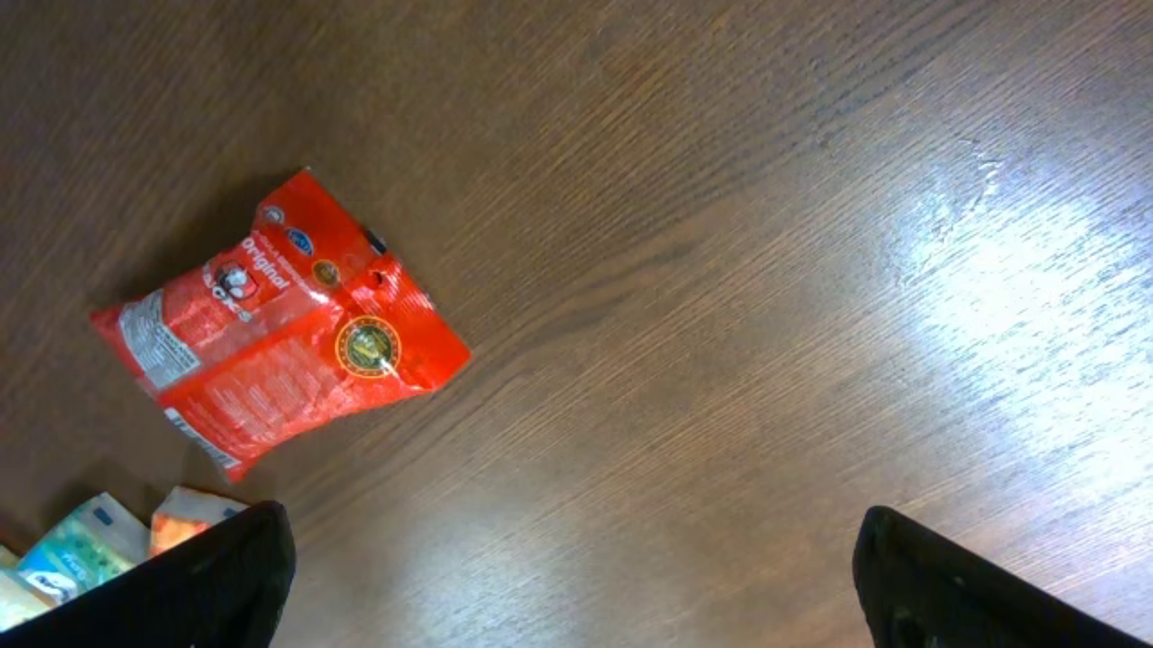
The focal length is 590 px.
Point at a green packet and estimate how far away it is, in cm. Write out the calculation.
Location: (94, 546)
Endpoints: (43, 591), (132, 515)
Span in pixels = √((132 - 43)² + (591 - 515)²) = 117 px
Real span ≈ 7.1 cm
Depth = focal length · real span / span in pixels = 590 · 7.1 / 117 = 35.8 cm
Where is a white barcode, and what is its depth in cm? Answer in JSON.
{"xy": [222, 458], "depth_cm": 29.3}
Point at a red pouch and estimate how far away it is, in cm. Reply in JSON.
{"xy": [294, 335], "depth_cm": 25.4}
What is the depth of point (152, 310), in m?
0.261
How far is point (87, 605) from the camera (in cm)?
6.1
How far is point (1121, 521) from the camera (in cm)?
29.5
